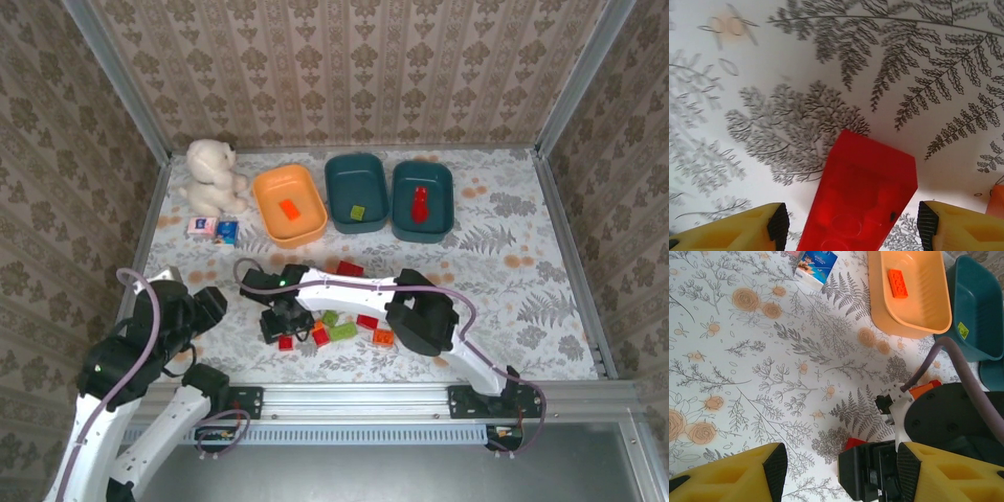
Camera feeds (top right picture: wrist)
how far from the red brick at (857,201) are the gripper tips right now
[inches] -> Approximately 0.5 inches.
